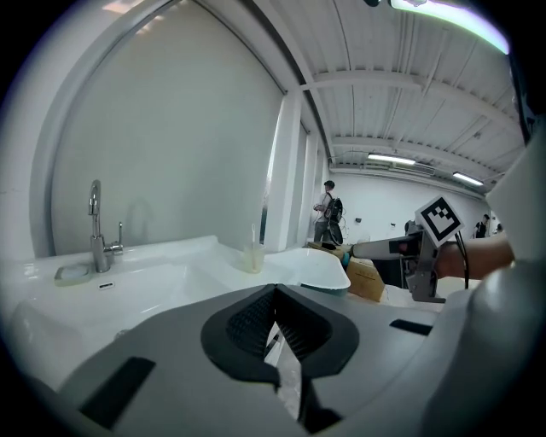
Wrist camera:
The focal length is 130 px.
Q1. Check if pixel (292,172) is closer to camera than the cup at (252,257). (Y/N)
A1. N

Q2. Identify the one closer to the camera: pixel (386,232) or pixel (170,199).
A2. Pixel (170,199)

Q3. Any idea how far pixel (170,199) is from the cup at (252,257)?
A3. Approx. 0.53 metres

